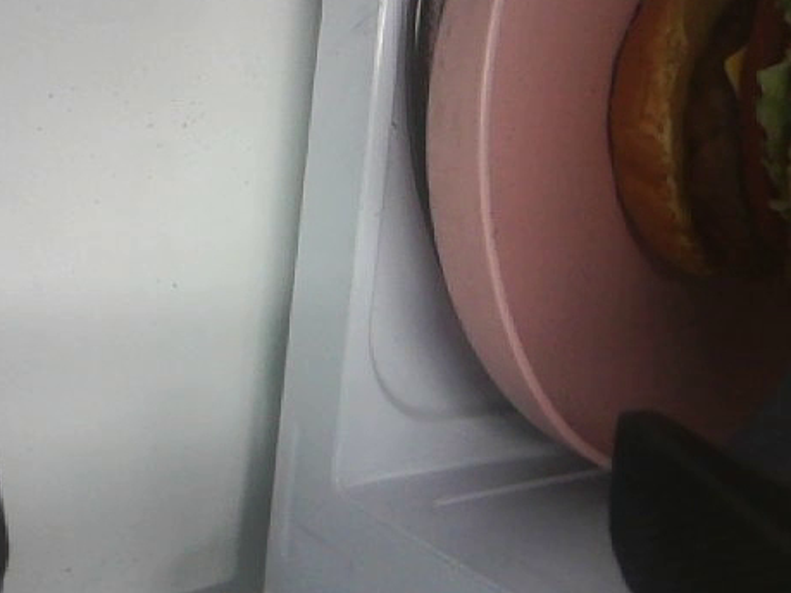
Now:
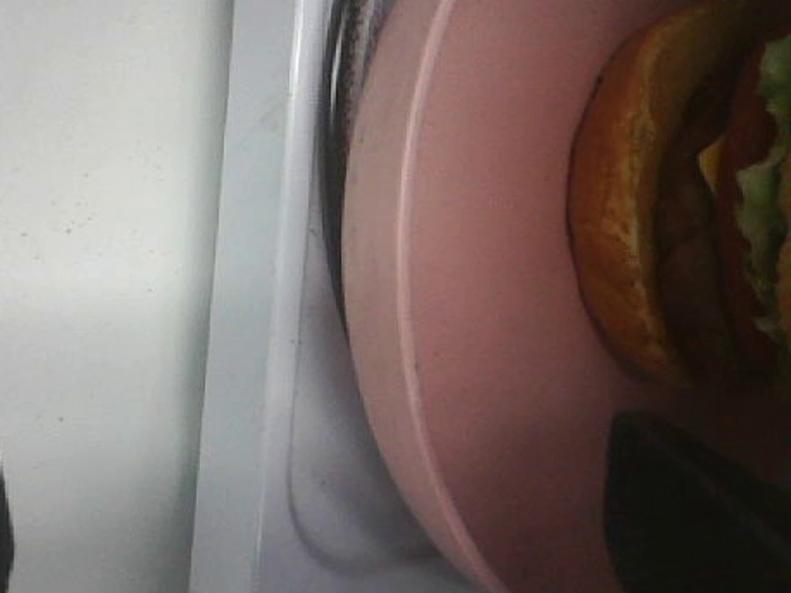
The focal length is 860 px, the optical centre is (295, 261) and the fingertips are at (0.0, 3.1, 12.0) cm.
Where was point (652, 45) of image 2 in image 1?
out of view
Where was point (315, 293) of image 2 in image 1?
[396, 177]
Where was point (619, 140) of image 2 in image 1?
[657, 52]
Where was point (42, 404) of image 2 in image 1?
[160, 270]
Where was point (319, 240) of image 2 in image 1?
[400, 132]
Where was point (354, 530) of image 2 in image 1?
[424, 385]
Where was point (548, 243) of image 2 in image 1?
[593, 151]
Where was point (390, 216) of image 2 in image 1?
[472, 95]
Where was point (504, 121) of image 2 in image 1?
[557, 37]
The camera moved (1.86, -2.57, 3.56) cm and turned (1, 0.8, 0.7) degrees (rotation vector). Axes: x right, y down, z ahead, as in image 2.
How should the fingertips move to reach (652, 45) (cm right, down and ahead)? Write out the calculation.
In image 1: out of view, so can't triangulate
Estimated depth ≈ 21.3 cm
Right of the camera ≈ 8.7 cm
Down from the camera ≈ -5.3 cm
Offset = (right, down, depth) - fingertips = (8.7, -5.3, 21.3) - (0.0, 3.1, 12.0) = (8.7, -8.4, 9.3) cm
Is that point where the fingertips would close? no
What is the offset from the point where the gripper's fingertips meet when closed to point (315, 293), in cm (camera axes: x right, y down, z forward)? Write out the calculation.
In image 1: (396, 177)
Lens distortion: small
Corrected for the turn = (396, 177) rotated by (-1, -0.8, -0.7) degrees = (383, 191)
Shift in y = 191 - 293 = -102 px
Pixels from centre = 191 - 261 = -70 px
Depth = (focal length · move down - pixels from centre · move ahead) / shift = (860 · (-2.57) - (-70) · 3.56) / (-102) = (-2210.2 - (-249.2)) / (-102) = -1961 / (-102) = 19.2 cm
Right of the camera = (x - centre x) · depth / focal length = (315 - 295) · 19.2 / 860 = 0.4 cm
Down from the camera = (y - centre y) · depth / focal length = (293 - 261) · 19.2 / 860 = 0.7 cm
Offset = (right, down, depth) - fingertips = (0.4, 0.7, 19.2) - (0.0, 3.1, 12.0) = (0.4, -2.4, 7.2) cm
Is that point where the fingertips would close? no
